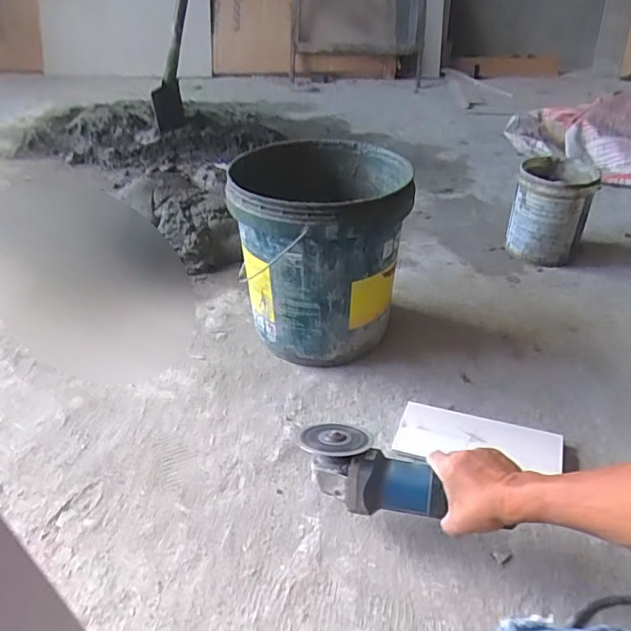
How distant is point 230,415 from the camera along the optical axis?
882mm

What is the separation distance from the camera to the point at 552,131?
1.735 metres

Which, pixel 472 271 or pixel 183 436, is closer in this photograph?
pixel 183 436

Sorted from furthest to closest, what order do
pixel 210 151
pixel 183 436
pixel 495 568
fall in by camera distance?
1. pixel 210 151
2. pixel 183 436
3. pixel 495 568

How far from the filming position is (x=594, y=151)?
5.212 feet

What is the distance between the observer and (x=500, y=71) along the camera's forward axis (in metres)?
2.338

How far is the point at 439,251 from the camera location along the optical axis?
4.222 ft

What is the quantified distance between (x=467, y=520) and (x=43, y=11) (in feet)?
8.823

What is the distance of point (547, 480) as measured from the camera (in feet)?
1.805

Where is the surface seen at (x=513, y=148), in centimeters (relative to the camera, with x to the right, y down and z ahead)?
(65.0, -54.6, 178.0)

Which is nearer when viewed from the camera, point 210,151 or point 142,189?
point 142,189

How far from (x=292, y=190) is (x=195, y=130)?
79.7cm

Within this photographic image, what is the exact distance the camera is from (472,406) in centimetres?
88.6

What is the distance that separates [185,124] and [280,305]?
1033 millimetres

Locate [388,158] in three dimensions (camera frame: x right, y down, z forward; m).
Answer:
(0.125, -0.268, 0.932)

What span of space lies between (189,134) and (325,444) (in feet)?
4.298

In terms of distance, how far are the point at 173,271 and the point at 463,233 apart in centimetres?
69.9

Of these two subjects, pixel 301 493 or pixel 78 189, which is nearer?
pixel 301 493

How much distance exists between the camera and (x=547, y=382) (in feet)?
3.060

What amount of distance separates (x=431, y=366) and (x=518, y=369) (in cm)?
15.4

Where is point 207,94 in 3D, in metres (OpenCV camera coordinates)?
(-0.432, -0.888, 2.181)

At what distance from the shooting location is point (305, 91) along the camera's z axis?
227.3cm

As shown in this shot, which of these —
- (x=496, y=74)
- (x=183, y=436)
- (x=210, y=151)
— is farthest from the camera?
(x=496, y=74)
